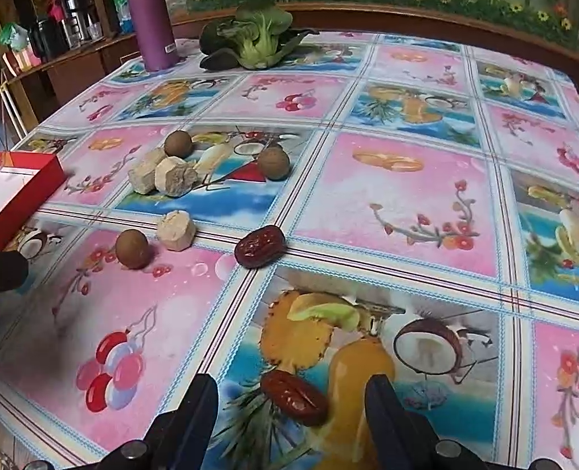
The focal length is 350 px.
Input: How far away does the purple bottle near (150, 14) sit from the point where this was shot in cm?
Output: 46.8
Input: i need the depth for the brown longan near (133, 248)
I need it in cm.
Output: 18.9
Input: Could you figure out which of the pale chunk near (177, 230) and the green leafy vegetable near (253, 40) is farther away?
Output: green leafy vegetable
